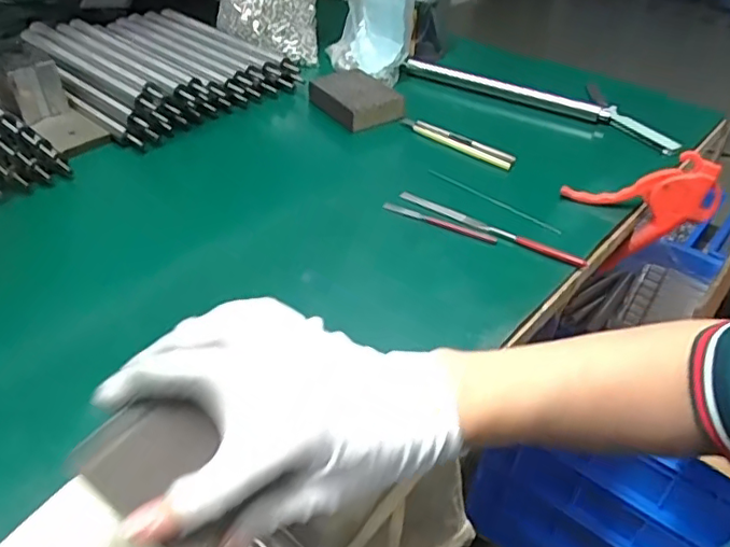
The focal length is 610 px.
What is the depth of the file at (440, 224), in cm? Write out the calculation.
Edges: (383, 205), (497, 241)
Actual size ≈ 10.7 cm
Size in pixels = √((497 - 383)² + (241 - 205)²) = 120 px
Distance from the camera = focal length × actual size / size in pixels = 610 × 10.7 / 120 = 54.4 cm
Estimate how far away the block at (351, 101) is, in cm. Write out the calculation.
Edges: (319, 76), (390, 122)
Actual size ≈ 9.8 cm
Size in pixels = √((390 - 319)² + (122 - 76)²) = 85 px
Distance from the camera = focal length × actual size / size in pixels = 610 × 9.8 / 85 = 70.3 cm
